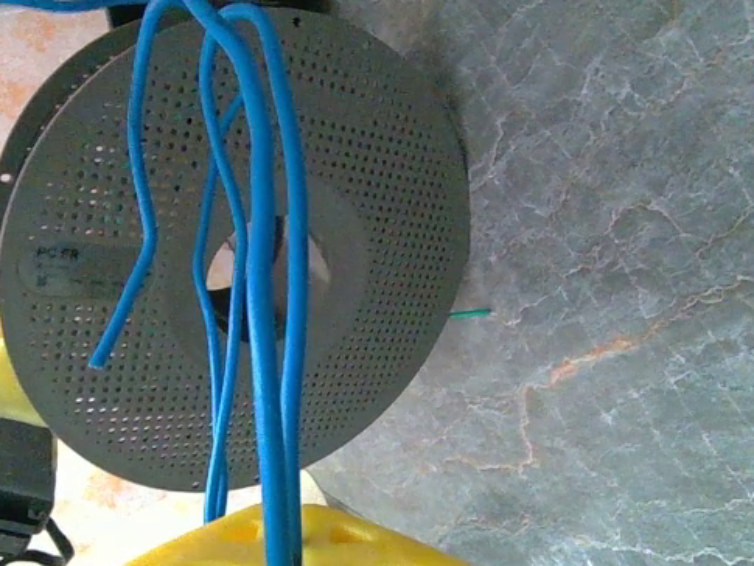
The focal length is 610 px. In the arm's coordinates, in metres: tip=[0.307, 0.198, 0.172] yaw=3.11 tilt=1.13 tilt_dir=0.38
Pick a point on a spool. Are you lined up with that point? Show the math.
Spool: pixel (395, 171)
Spot straight below the gripper: right of the picture
Error right in the picture ~ -0.131 m
Error up in the picture ~ -0.051 m
Picture right, in the arm's axes = (cos(yaw), sin(yaw)) = (cos(3.11), sin(3.11)) = (-1.000, 0.032)
Picture up, in the arm's axes = (-sin(yaw), cos(yaw)) = (-0.032, -1.000)
Move = error right * picture right + error up * picture up = -0.131 * (-1.000, 0.032) + (-0.051) * (-0.032, -1.000) = (0.133, 0.047) m
Goal = tip + move = (0.307, 0.198) + (0.133, 0.047) = (0.440, 0.245) m
Distance to move = sqrt(0.133**2 + 0.047**2) = 0.141 m
Lined up (within 0.02 m)? 0.141 >= 0.02, so no
